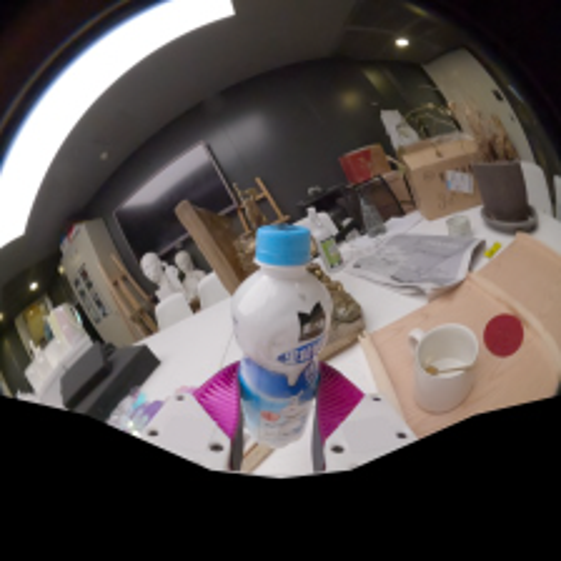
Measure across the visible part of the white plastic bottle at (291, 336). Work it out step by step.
Physical size ≈ 4.1 cm
Edges: (236, 336), (326, 336)
Size in pixels = 326 − 236 = 90 px
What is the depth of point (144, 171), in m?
2.097
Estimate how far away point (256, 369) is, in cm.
10.5
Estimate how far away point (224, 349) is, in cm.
61.7
